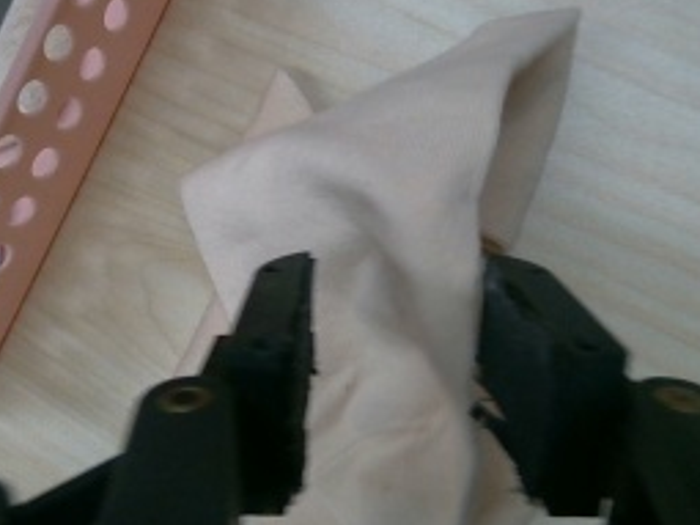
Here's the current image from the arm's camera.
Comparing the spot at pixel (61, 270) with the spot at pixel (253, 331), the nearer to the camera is the spot at pixel (253, 331).
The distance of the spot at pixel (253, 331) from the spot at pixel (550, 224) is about four inches.
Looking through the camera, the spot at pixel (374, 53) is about seven inches away.
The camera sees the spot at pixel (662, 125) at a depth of six inches.
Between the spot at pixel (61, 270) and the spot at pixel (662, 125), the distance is seven inches.
